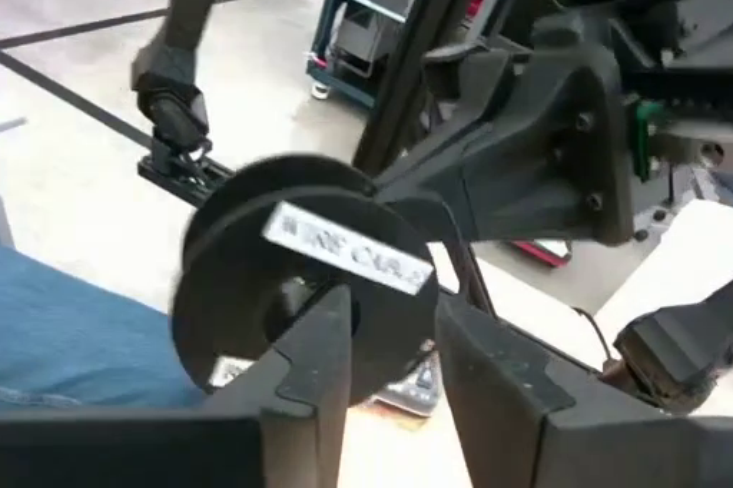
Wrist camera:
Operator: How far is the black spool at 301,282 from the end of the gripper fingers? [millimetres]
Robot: 24
